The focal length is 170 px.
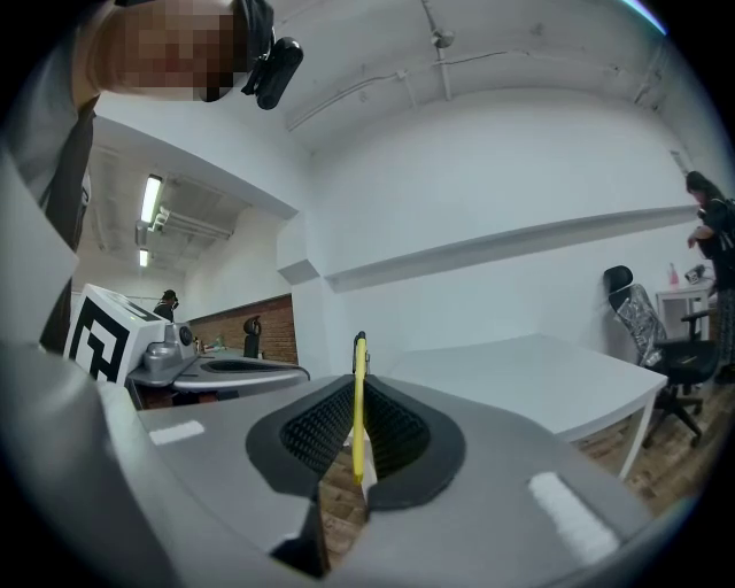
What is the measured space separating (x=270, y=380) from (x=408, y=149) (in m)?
1.731

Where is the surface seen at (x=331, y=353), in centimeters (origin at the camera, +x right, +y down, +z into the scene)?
(-29.4, 50.4, 136.1)

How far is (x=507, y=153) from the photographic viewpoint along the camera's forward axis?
874mm

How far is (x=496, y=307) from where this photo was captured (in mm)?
1015

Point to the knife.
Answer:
(358, 405)

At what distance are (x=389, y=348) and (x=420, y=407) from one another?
1.313 m

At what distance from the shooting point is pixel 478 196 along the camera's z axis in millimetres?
976

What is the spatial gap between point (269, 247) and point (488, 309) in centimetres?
232.5

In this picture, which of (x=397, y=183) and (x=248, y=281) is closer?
(x=397, y=183)

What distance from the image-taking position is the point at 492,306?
1.028 m

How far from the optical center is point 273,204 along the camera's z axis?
4.437 feet

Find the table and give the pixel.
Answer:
(540, 373)

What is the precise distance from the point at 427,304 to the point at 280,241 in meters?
1.419

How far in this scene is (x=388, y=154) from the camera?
1.287m

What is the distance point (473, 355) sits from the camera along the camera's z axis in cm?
86.6

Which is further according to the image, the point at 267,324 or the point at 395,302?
the point at 267,324

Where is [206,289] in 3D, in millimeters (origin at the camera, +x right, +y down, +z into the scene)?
(-3450, -35, 2935)

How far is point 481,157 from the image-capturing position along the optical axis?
961 millimetres

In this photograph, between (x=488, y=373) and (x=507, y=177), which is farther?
(x=507, y=177)
